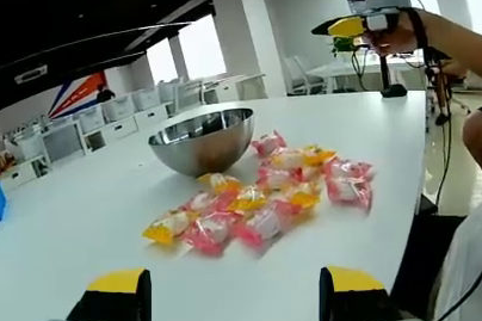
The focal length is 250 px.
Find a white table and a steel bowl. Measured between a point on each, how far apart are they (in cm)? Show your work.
White table: at (81, 229), depth: about 35.5 cm
Steel bowl: at (203, 139), depth: about 36.1 cm
Offset across the image: about 26.1 cm
Depth offset = 36.1 - 35.5 = 0.6 cm
Distance = sqrt(offset across the image^2 + depth offset^2) = sqrt(26.1^2 + 0.6^2) = 26.1 cm
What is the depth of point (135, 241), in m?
0.299
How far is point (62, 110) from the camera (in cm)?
543.9
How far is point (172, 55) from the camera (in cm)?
538.7
